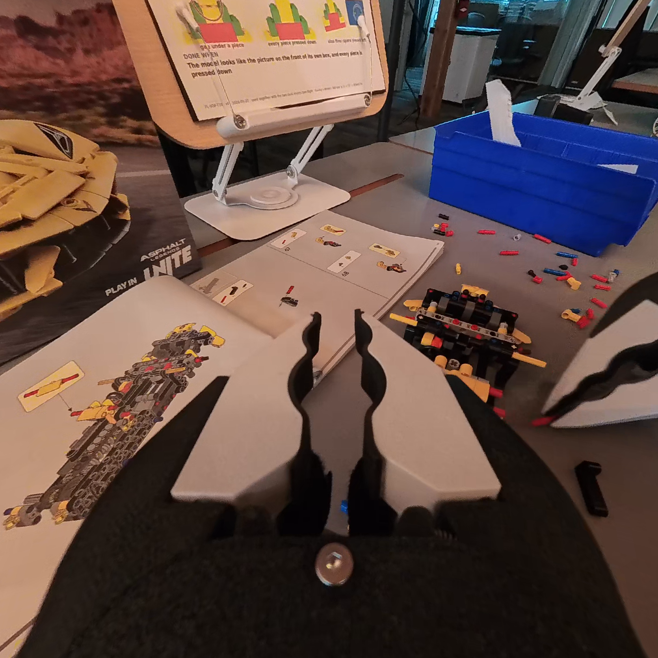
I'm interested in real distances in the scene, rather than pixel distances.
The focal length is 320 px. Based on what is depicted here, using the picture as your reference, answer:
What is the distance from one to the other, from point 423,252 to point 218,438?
381 mm

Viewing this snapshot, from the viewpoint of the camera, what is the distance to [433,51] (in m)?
3.69

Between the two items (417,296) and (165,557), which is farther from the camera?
(417,296)

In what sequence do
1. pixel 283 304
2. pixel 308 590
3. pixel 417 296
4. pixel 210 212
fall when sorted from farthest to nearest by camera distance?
pixel 210 212, pixel 417 296, pixel 283 304, pixel 308 590

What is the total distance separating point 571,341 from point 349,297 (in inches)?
8.80

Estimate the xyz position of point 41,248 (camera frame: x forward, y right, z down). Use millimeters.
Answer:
(262, -224, -62)

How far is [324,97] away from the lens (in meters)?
0.40

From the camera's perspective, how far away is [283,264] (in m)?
0.39

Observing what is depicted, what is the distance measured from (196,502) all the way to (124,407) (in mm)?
217

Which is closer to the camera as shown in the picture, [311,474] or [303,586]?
[303,586]

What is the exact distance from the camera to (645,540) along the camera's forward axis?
0.18 m

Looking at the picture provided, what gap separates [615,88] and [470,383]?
3.12 metres

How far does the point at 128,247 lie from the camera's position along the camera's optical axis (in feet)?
1.02

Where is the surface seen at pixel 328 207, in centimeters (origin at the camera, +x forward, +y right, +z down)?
(50.0, 0.1, -18.6)

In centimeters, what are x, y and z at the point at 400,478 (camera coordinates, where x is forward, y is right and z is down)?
(6.6, 1.6, 3.2)

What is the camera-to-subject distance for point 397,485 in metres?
0.07

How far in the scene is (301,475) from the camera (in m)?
0.07

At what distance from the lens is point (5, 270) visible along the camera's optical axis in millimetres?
252

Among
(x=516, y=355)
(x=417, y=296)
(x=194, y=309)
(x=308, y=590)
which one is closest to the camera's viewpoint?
(x=308, y=590)

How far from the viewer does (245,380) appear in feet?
0.30

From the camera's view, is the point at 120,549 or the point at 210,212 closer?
the point at 120,549

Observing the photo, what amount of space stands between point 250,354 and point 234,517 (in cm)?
20.8

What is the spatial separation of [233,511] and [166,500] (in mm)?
13
